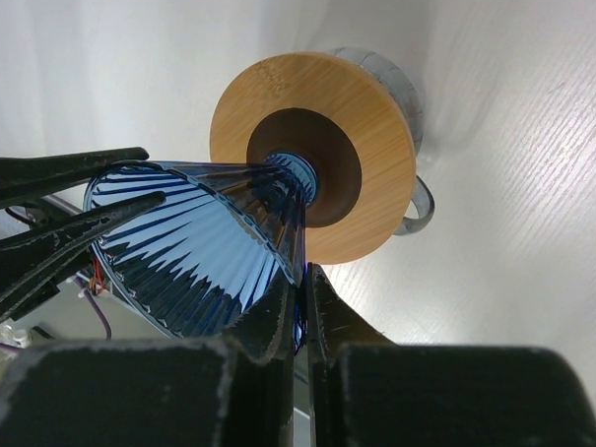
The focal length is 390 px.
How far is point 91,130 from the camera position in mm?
430

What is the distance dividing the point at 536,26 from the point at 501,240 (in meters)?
0.145

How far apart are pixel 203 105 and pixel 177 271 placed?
0.710ft

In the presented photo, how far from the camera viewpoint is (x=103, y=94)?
395mm

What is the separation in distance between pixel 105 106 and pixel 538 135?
395 mm

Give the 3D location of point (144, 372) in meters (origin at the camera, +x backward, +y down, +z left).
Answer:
(-0.032, 0.012, 0.013)

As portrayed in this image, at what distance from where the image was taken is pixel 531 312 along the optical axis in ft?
0.991

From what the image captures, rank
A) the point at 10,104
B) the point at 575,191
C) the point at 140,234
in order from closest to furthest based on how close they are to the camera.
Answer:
the point at 140,234
the point at 575,191
the point at 10,104

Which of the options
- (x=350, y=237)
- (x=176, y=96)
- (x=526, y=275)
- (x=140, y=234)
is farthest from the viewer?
(x=176, y=96)

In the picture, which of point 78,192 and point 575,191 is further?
point 78,192

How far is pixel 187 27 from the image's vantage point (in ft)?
1.044

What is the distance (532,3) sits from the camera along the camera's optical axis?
0.708 feet

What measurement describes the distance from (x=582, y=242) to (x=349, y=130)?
197 millimetres

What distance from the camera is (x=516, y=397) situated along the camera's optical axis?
30 millimetres

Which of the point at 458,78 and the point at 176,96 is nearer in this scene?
the point at 458,78

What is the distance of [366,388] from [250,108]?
19.4 centimetres

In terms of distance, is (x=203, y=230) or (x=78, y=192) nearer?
(x=203, y=230)

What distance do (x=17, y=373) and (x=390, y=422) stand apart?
0.031 meters

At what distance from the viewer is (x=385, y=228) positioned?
8.10 inches

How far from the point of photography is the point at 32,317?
76.0cm

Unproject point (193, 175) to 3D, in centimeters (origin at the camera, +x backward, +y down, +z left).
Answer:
(-12.1, -1.5, 3.3)

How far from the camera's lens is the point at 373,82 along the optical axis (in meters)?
0.179

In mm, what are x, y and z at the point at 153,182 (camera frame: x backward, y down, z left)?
(-151, -16, 57)
